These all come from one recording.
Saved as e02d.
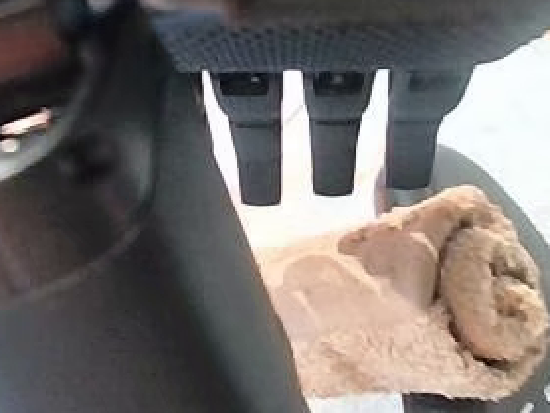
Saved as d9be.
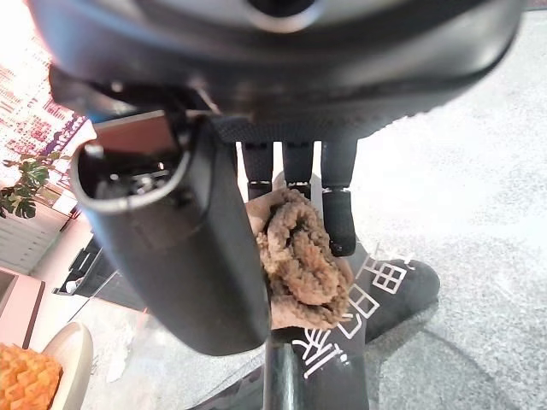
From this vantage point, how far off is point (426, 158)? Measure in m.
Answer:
approx. 0.587 meters
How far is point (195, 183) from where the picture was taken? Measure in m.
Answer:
approx. 0.057 meters
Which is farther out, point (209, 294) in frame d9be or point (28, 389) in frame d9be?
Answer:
point (28, 389) in frame d9be
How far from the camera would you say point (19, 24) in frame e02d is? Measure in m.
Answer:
approx. 0.058 meters
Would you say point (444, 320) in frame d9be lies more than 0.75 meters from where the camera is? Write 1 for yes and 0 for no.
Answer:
0
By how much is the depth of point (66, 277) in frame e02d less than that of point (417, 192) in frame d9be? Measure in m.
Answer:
0.494 meters
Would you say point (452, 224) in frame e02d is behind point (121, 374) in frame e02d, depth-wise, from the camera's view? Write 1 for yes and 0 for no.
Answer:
1
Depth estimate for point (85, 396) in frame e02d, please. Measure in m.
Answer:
approx. 0.070 meters
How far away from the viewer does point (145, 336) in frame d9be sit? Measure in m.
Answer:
approx. 0.974 meters
